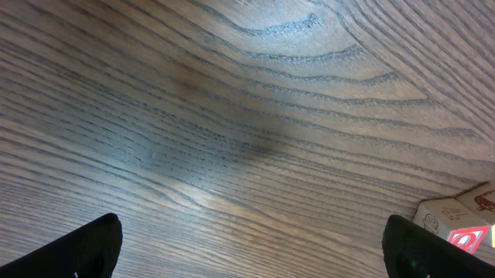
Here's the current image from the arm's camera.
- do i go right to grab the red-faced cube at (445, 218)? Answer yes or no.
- yes
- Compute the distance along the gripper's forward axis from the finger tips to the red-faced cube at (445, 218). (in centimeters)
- 6.8 centimeters
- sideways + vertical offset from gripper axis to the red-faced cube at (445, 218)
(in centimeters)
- right: 14.6 centimeters, down: 6.1 centimeters
